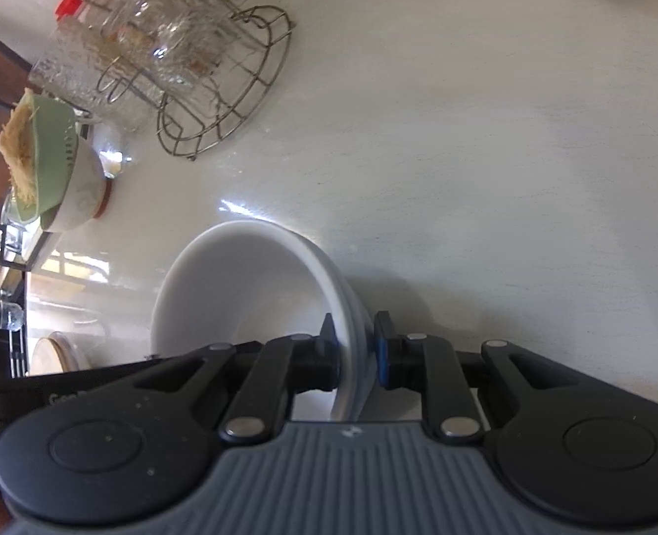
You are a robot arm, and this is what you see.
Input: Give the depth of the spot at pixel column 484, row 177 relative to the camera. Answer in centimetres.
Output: 17.0
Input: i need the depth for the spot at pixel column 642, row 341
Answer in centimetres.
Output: 11.9
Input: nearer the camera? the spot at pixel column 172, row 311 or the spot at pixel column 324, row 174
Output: spot at pixel column 172, row 311
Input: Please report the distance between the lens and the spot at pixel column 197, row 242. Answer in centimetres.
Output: 15.7
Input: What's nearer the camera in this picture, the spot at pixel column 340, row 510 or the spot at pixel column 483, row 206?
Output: spot at pixel column 340, row 510
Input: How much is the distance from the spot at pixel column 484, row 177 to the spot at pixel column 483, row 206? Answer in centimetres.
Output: 1.5
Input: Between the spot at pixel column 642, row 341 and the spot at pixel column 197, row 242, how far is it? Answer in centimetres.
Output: 20.9
